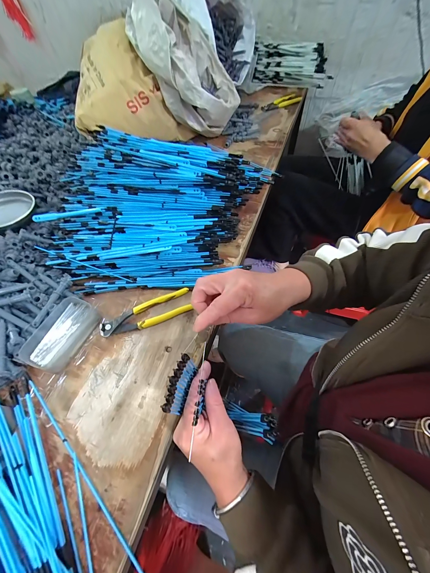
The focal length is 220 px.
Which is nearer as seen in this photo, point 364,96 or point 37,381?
point 37,381

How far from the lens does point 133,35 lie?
1.949 ft

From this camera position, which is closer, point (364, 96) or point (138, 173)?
point (138, 173)

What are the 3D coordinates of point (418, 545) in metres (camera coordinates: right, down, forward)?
(0.109, 0.139, 0.120)

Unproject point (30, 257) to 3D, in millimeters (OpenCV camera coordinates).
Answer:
(-380, -59, 461)

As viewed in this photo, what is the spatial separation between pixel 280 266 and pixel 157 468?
0.95m

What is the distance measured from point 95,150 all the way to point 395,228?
2.728ft

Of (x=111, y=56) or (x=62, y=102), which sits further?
(x=62, y=102)

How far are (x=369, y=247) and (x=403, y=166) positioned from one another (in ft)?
1.14

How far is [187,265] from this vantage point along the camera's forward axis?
44.3 cm

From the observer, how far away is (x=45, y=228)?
0.50m

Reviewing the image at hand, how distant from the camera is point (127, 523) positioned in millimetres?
260

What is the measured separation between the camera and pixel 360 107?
3.193ft

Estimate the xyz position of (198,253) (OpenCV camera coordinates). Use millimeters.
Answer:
(-33, -64, 437)

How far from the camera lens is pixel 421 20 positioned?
0.68 meters

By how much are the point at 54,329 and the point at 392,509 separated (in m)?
0.46

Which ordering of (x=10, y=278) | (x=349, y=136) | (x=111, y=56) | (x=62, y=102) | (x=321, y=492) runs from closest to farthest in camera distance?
(x=321, y=492) < (x=10, y=278) < (x=349, y=136) < (x=111, y=56) < (x=62, y=102)

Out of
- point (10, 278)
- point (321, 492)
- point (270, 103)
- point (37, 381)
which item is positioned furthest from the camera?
point (270, 103)

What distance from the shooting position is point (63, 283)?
1.370ft

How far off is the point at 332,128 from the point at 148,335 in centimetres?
113.6

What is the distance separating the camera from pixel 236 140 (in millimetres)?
738

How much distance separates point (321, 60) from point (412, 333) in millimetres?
1200

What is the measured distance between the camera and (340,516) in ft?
0.58
